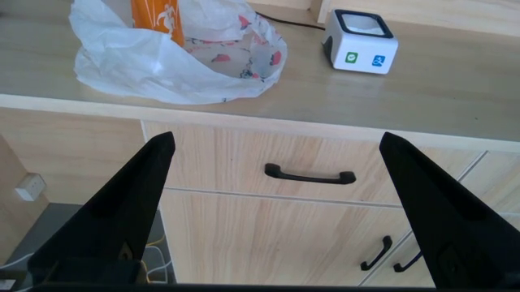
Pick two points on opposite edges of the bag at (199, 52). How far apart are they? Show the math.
Real size ≈ 27.9 cm
Opposite edges: (78, 52), (287, 52)
Apparent size = 287 - 78 = 209 px
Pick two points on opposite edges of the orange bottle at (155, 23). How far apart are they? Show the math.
Real size ≈ 6.1 cm
Opposite edges: (135, 23), (180, 23)
Apparent size = 180 - 135 = 45 px
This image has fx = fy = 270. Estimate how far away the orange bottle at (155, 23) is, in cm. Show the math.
Distance from the camera = focal length × real size / apparent size = 270 × 6.1 / 45 = 36.6 cm
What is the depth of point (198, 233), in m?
0.50
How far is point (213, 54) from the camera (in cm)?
42.8
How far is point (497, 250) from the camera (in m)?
0.07
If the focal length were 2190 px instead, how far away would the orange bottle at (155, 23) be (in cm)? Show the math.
Distance from the camera = focal length × real size / apparent size = 2190 × 6.1 / 45 = 296.9 cm
